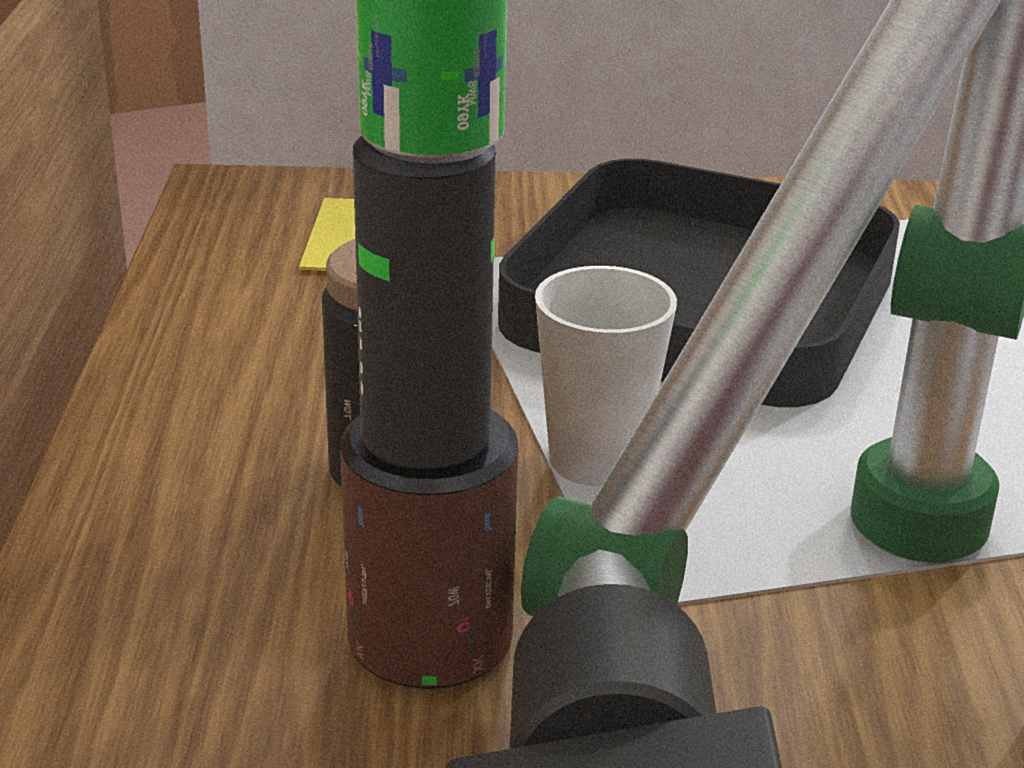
Is the cup at (x=599, y=363) more distant from the camera than 20 inches? Return a boolean. Answer: true
how far away is the can at (x=430, y=562) from the camera in this shot
Give it in inches. Answer: about 26 inches
Give an estimate of the distance between the cup at (x=599, y=363) and the can at (x=430, y=562). Give it in inches. Answer: about 7 inches
Okay, the spot at pixel (x=605, y=527) versus the spot at pixel (x=0, y=41): which one's closer to the camera? Answer: the spot at pixel (x=605, y=527)
the depth at the spot at pixel (x=706, y=510)? Give it in inches. Answer: about 32 inches
depth of the spot at pixel (x=598, y=60)
Give it in inches. Answer: about 53 inches
What's farther from the viewpoint: the spot at pixel (x=453, y=349) or the spot at pixel (x=810, y=126)? Answer: the spot at pixel (x=810, y=126)
